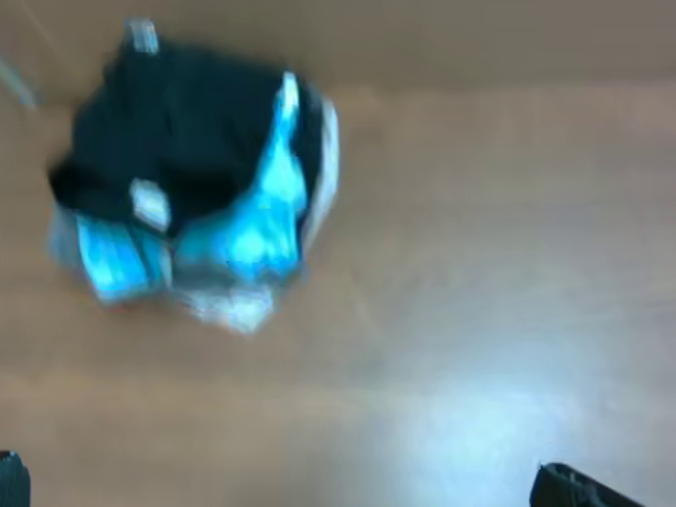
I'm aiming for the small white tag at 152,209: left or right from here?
left
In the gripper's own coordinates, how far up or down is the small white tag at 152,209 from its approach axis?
down by 2.2 inches
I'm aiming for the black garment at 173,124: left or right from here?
left
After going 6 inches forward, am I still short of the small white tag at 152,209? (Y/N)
Y
